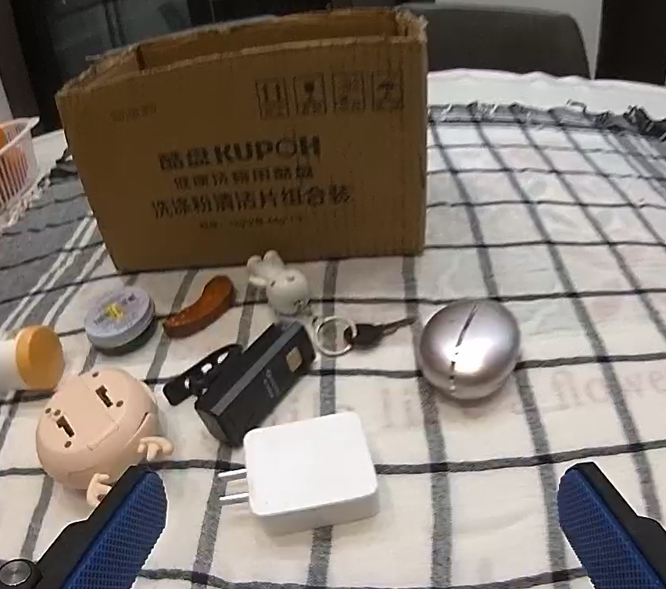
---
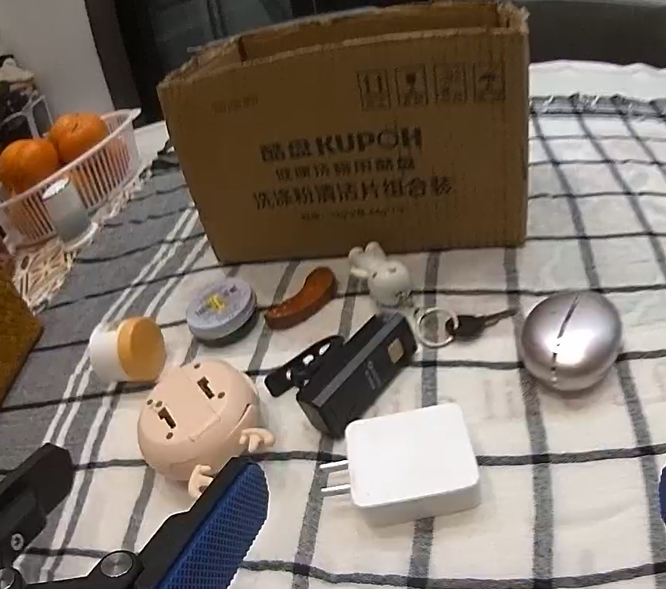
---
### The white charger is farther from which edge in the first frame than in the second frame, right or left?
right

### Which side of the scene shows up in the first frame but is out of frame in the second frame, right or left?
right

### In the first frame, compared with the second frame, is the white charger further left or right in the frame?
left

